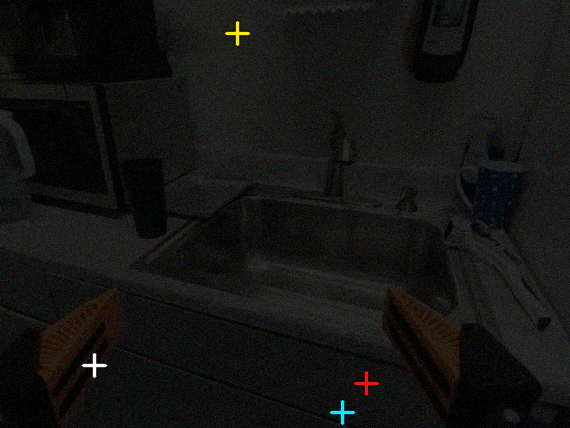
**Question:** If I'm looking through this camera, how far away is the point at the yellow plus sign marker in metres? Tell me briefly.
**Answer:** 0.997 m.

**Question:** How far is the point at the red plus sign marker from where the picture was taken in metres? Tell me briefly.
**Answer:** About 0.531 m from the camera.

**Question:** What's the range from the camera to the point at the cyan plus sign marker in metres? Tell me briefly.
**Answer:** About 0.572 m from the camera.

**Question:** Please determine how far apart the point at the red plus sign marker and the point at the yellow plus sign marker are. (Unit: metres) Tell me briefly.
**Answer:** ~0.960 m

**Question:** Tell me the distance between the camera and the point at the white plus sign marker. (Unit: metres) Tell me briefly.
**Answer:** Maybe 0.145 m.

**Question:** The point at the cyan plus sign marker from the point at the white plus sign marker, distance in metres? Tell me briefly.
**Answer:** I'd say 0.535 m.

